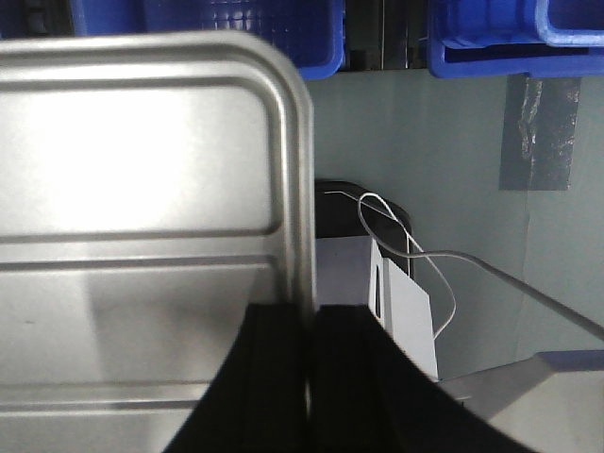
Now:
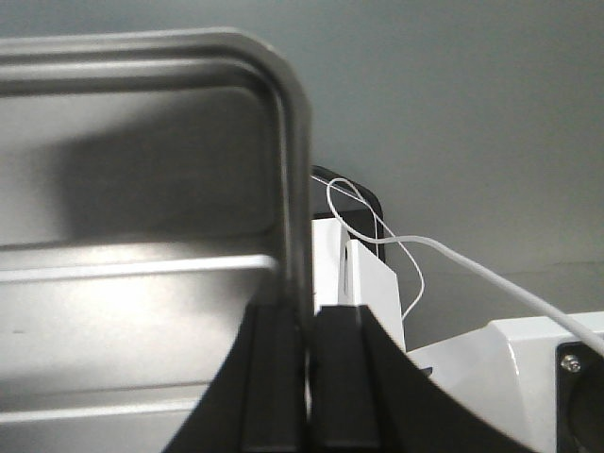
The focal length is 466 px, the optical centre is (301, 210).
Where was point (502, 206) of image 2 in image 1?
[543, 230]
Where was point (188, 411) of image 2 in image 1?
hidden
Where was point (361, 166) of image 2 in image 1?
[398, 184]
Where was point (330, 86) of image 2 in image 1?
[370, 103]
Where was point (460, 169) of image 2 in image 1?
[500, 190]
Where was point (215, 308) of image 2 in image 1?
hidden
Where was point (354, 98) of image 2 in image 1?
[394, 116]
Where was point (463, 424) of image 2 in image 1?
on the gripper
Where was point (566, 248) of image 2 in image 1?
out of view
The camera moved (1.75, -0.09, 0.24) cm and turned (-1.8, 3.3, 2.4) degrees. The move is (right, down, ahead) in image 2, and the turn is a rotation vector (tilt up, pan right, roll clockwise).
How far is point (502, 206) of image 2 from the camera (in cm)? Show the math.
Match in image 1: (543, 230)
Lens distortion: small
Corrected for the turn = (543, 230) rotated by (1.8, -3.3, -2.4) degrees = (510, 206)
Shift in x = 510 - 502 = 8 px, too small to triangulate
Estimated depth ≈ 98.5 cm
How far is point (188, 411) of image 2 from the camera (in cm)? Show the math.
Match in image 1: hidden, so can't triangulate
Estimated depth ≈ 17.1 cm
